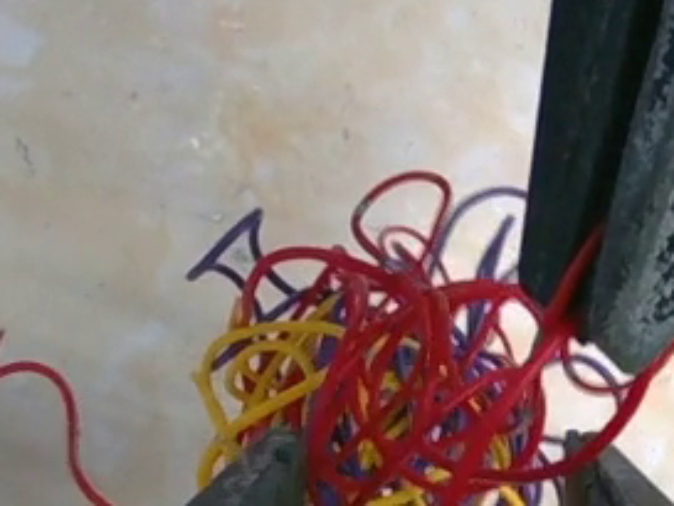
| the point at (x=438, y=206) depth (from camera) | 0.321 meters |
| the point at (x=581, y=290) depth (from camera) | 0.103 meters |
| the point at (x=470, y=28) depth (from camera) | 0.337 meters |
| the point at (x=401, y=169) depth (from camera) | 0.320 meters |
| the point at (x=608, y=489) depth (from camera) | 0.115 meters |
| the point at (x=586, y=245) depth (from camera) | 0.101 meters |
